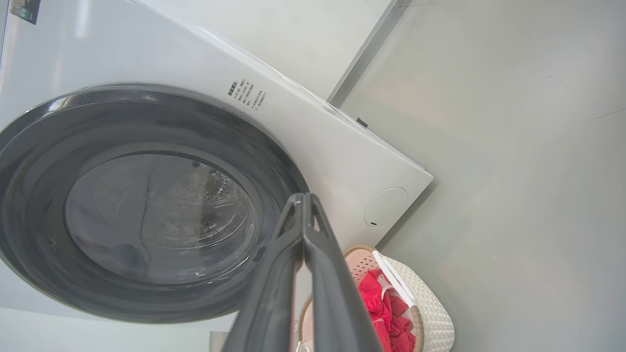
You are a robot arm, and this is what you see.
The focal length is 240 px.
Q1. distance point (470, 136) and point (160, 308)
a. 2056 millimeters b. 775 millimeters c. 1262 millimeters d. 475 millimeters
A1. b

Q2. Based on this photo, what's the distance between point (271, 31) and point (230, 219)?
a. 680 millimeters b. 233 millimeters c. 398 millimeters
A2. a

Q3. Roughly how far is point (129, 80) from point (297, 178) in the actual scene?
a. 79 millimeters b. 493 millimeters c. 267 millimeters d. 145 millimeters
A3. c

